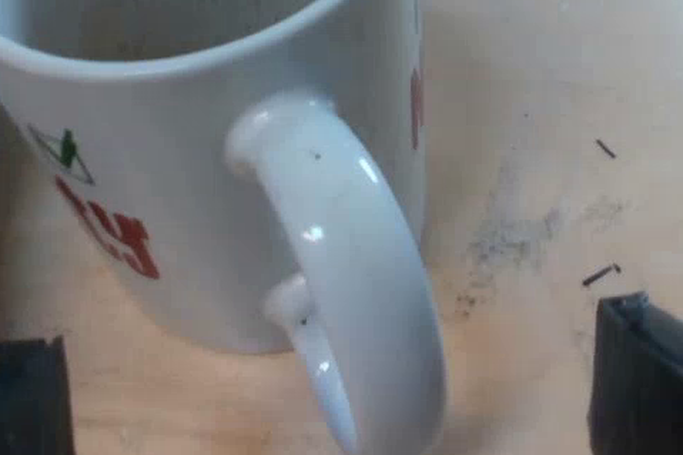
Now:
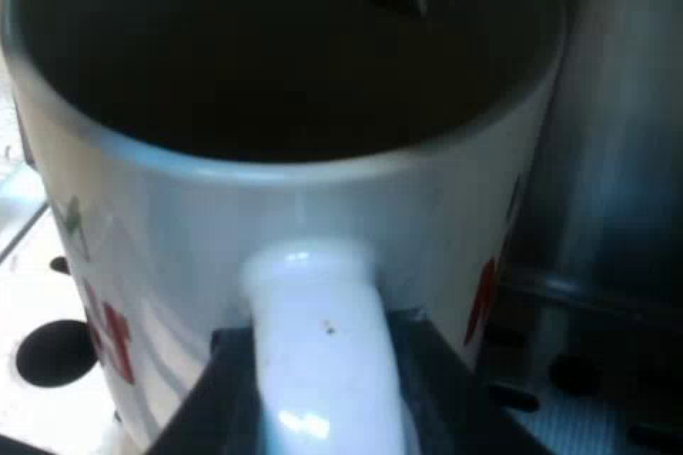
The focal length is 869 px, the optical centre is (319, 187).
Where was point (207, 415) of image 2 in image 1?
on the gripper
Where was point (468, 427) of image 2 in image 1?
on the gripper
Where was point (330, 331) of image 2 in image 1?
moved
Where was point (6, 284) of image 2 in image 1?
out of view
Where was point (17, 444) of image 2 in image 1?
out of view
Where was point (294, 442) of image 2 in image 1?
moved
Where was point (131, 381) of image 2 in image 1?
moved
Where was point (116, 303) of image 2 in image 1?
moved
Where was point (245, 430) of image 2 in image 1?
on the gripper
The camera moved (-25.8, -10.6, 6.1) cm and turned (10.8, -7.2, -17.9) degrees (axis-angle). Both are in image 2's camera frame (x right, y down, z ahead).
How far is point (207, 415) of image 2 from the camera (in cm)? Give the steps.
Same point in image 1: it moves with the camera, so can't triangulate
Depth ≈ 8.4 cm
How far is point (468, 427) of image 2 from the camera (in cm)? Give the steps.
Same point in image 1: it moves with the camera, so can't triangulate
Depth ≈ 8.0 cm
